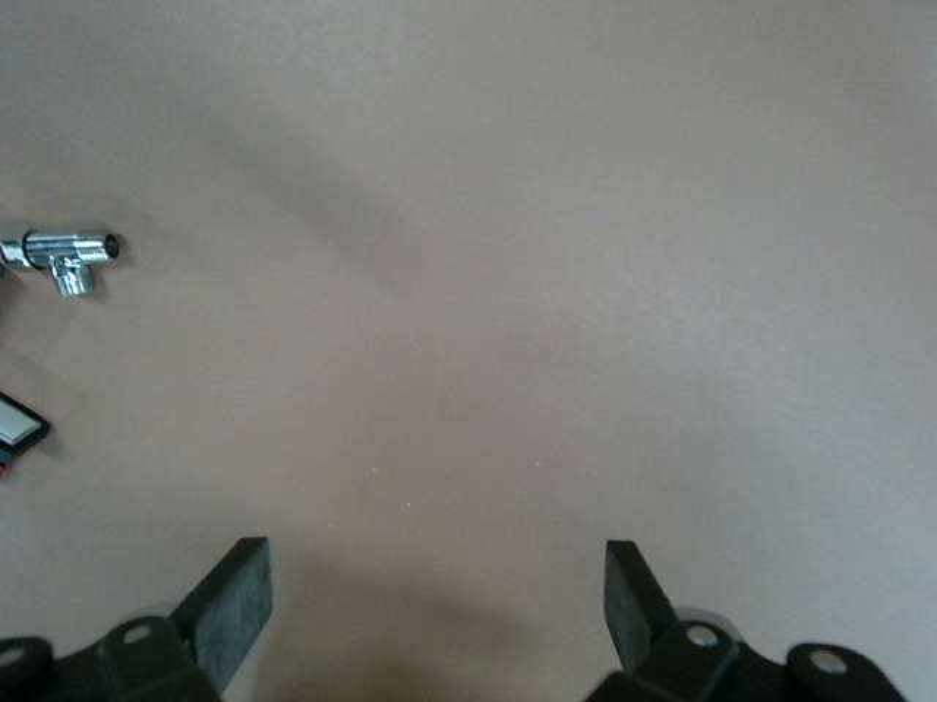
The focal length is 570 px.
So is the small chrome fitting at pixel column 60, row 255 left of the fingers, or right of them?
Left
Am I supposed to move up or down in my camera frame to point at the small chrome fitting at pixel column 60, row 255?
Up
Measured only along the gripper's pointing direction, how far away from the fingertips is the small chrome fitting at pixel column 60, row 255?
6.9 inches
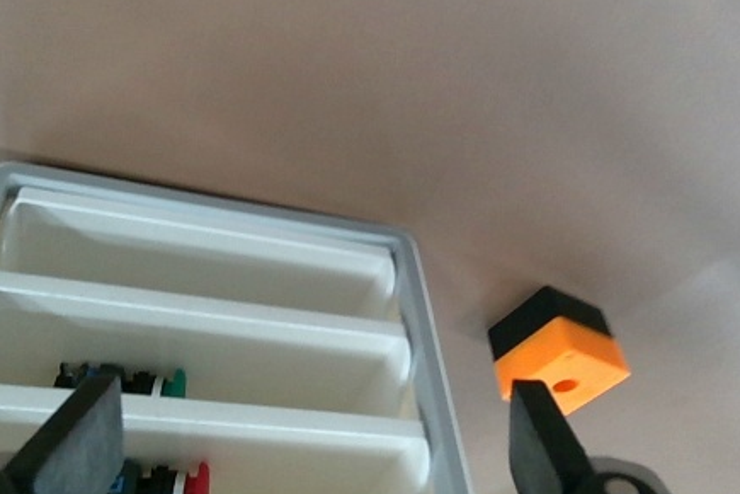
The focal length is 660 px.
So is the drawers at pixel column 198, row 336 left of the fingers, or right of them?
Left
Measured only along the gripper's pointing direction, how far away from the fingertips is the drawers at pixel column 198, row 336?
9.3 inches
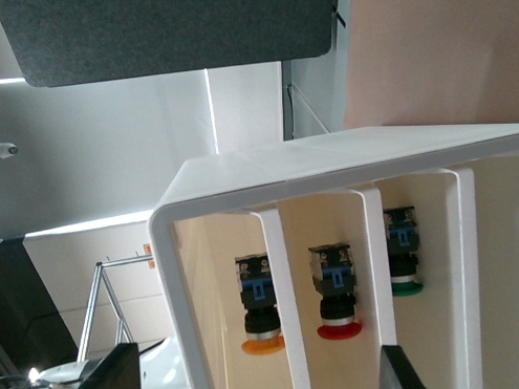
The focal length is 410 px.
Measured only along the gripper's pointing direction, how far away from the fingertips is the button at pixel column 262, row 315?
6.3 inches
